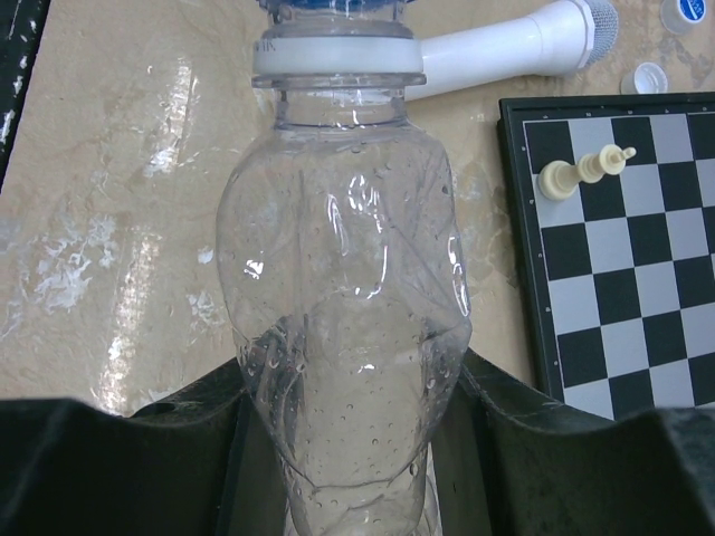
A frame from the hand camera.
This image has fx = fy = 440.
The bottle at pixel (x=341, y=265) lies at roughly 7.2 centimeters from the camera.
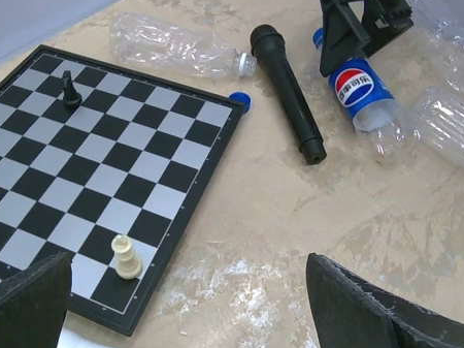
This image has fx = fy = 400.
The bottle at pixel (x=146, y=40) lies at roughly 57.8 centimeters from the camera.
